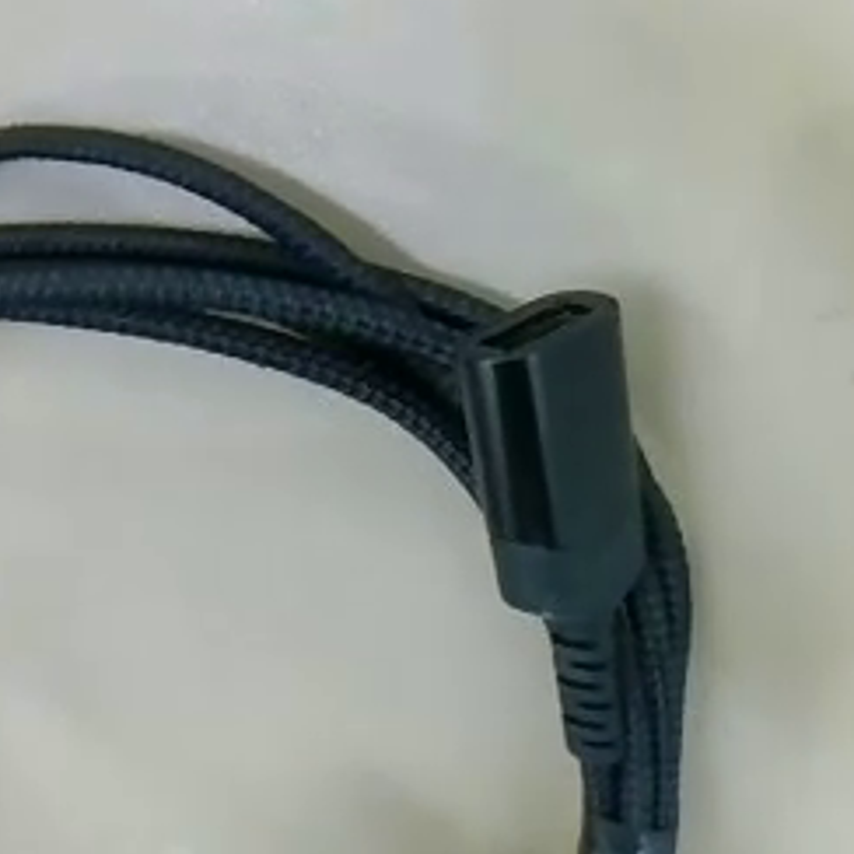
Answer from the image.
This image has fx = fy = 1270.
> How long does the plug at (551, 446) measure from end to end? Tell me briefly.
Around 1.3 inches, longest side.
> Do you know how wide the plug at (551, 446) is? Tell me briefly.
roughly 0.6 inches
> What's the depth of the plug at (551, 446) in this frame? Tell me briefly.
Roughly 4.8 inches.
